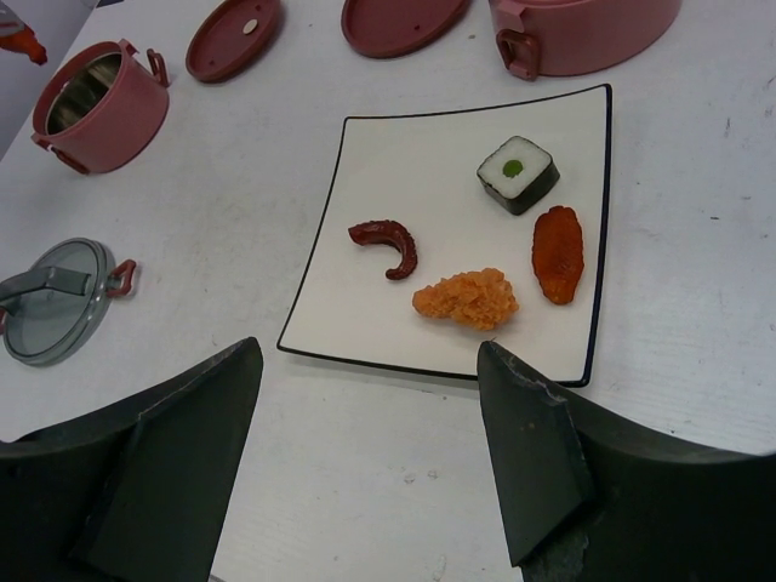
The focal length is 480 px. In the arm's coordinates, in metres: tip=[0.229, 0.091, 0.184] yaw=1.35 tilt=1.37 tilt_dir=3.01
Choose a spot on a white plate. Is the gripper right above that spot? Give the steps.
White plate: at (405, 170)
Going straight down, the gripper lands at: (484, 441)
Gap right in the picture: about -0.045 m
Gap up in the picture: about 0.218 m
Picture right, in the arm's axes = (cos(yaw), sin(yaw)) = (cos(1.35), sin(1.35)) = (0.219, 0.976)
Picture up, in the arm's axes = (-sin(yaw), cos(yaw)) = (-0.976, 0.219)
Move = gap right * picture right + gap up * picture up = -0.045 * (0.219, 0.976) + 0.218 * (-0.976, 0.219) = (-0.223, 0.004) m
Target = tip + move = (0.229, 0.091) + (-0.223, 0.004) = (0.006, 0.095) m
Length of the move = sqrt((-0.223)^2 + 0.004^2) = 0.223 m
Lined up (within 0.02 m)? 0.223 >= 0.02, so no
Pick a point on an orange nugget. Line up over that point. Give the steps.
Orange nugget: at (559, 261)
Going straight down, the gripper lands at: (484, 441)
Gap right in the picture: about 0.061 m
Gap up in the picture: about 0.099 m
Picture right, in the arm's axes = (cos(yaw), sin(yaw)) = (cos(1.35), sin(1.35)) = (0.219, 0.976)
Picture up, in the arm's axes = (-sin(yaw), cos(yaw)) = (-0.976, 0.219)
Move = gap right * picture right + gap up * picture up = 0.061 * (0.219, 0.976) + 0.099 * (-0.976, 0.219) = (-0.083, 0.081) m
Target = tip + move = (0.229, 0.091) + (-0.083, 0.081) = (0.146, 0.172) m
Length of the move = sqrt((-0.083)^2 + 0.081^2) = 0.116 m
Lined up before the move (within 0.02 m)? 0.116 >= 0.02, so no
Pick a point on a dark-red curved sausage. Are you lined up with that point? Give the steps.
Dark-red curved sausage: at (389, 233)
Going straight down, the gripper lands at: (484, 441)
Gap right in the picture: about -0.053 m
Gap up in the picture: about 0.150 m
Picture right, in the arm's axes = (cos(yaw), sin(yaw)) = (cos(1.35), sin(1.35)) = (0.219, 0.976)
Picture up, in the arm's axes = (-sin(yaw), cos(yaw)) = (-0.976, 0.219)
Move = gap right * picture right + gap up * picture up = -0.053 * (0.219, 0.976) + 0.150 * (-0.976, 0.219) = (-0.158, -0.019) m
Target = tip + move = (0.229, 0.091) + (-0.158, -0.019) = (0.071, 0.072) m
Length of the move = sqrt((-0.158)^2 + (-0.019)^2) = 0.159 m
Lined up (within 0.02 m)? 0.159 >= 0.02, so no
